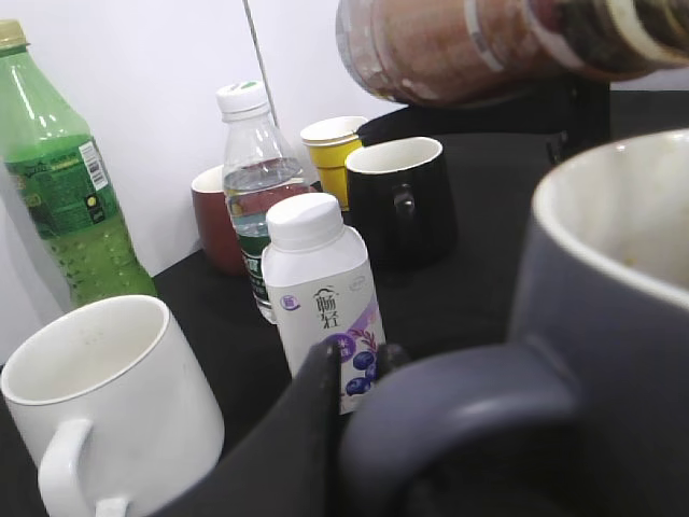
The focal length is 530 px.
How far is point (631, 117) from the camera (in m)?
0.60
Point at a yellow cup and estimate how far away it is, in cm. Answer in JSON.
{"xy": [334, 147], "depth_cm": 50.5}
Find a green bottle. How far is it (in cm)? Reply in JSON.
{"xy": [65, 184], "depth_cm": 35.4}
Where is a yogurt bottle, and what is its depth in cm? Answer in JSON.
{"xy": [323, 301], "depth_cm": 26.0}
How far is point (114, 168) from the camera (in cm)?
45.2
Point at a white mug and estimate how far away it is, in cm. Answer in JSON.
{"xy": [98, 399], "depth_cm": 22.0}
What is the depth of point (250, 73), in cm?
55.2
